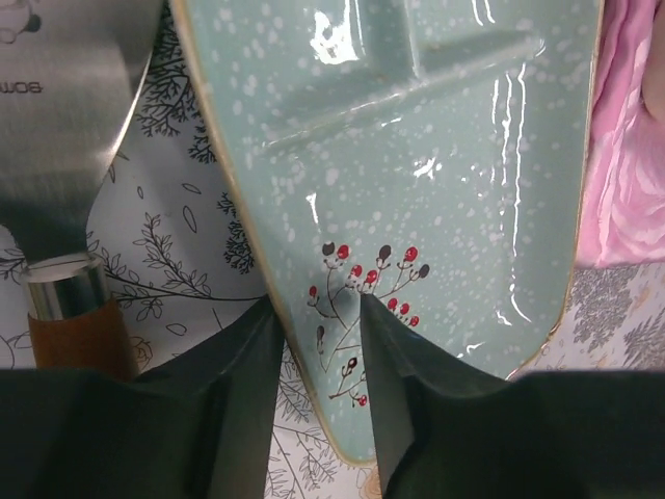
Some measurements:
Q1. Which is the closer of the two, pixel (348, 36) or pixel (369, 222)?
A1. pixel (348, 36)

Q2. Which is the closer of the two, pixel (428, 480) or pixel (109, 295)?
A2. pixel (428, 480)

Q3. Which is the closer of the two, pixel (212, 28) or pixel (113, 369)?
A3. pixel (212, 28)

